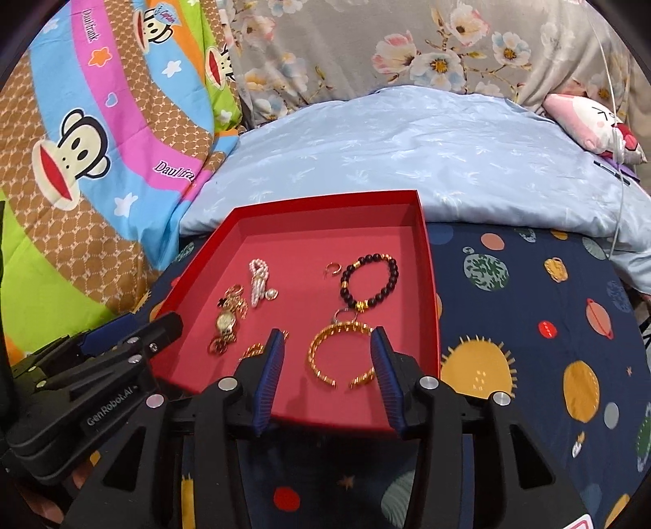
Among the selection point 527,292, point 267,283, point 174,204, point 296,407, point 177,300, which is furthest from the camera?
point 174,204

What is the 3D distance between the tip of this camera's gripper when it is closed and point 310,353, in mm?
67

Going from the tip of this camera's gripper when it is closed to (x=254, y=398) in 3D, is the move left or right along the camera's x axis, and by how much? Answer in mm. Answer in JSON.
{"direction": "left", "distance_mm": 25}

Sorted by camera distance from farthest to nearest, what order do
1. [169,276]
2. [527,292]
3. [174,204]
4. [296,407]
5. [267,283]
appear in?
[174,204] → [169,276] → [267,283] → [527,292] → [296,407]

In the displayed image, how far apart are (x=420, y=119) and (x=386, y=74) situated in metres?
0.399

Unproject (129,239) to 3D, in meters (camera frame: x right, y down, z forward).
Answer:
(-0.357, -0.063, 0.351)

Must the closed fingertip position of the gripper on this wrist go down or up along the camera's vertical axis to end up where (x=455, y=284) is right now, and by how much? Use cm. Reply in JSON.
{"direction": "up", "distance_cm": 2.7}

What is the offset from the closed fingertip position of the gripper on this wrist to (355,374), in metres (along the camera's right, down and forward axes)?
(0.020, 0.038, 0.047)

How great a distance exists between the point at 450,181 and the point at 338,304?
0.734ft

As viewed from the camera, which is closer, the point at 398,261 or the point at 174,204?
the point at 398,261

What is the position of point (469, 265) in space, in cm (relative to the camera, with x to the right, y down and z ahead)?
(14.3, -0.8, 22.5)

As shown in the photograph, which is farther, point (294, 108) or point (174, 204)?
point (294, 108)

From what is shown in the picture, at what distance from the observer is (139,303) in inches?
12.11

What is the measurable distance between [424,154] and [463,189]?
0.139m

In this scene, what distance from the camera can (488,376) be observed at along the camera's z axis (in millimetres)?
147

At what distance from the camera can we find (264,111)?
912 millimetres

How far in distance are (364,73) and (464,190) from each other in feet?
2.695

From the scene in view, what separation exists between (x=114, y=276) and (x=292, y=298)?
305 mm

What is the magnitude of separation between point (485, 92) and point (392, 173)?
32.89 inches

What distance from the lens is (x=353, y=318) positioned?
0.214 metres

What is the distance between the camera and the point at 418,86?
0.728 meters

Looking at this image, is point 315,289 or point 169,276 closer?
point 315,289

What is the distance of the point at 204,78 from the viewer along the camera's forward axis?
1.924 ft

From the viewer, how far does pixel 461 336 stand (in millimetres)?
178

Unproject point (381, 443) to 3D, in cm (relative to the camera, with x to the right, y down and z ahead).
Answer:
(3.6, 11.0, 13.4)

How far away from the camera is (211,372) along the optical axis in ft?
0.659

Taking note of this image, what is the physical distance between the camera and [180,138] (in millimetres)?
483
